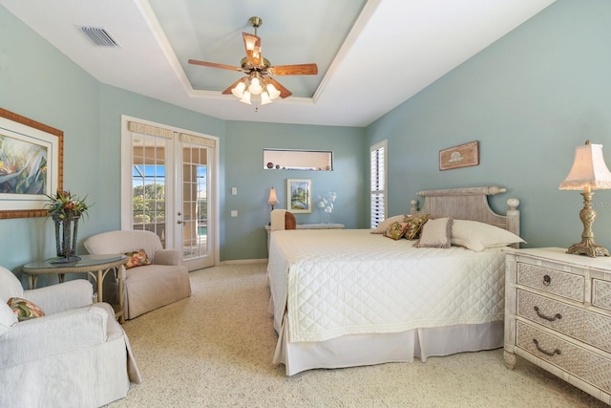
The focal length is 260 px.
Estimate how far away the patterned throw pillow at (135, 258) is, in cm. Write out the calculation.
Edges: (124, 265), (150, 259)
Real size ≈ 32.1 cm
Apparent size = √((150 - 124)² + (265 - 259)²) = 27 px
Depth = focal length × real size / apparent size = 260 × 32.1 / 27 = 309.1 cm
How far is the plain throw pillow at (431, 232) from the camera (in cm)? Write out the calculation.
Edges: (414, 244), (451, 244)
Real size ≈ 33.3 cm
Apparent size = 451 - 414 = 37 px
Depth = focal length × real size / apparent size = 260 × 33.3 / 37 = 234.0 cm
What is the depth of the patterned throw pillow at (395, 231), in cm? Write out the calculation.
Edges: (384, 231), (406, 231)
Real size ≈ 23.3 cm
Apparent size = 406 - 384 = 22 px
Depth = focal length × real size / apparent size = 260 × 23.3 / 22 = 275.4 cm
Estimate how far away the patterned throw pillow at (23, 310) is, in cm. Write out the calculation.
Edges: (6, 302), (44, 315)
Real size ≈ 23.4 cm
Apparent size = √((44 - 6)² + (315 - 302)²) = 40 px
Depth = focal length × real size / apparent size = 260 × 23.4 / 40 = 152.1 cm
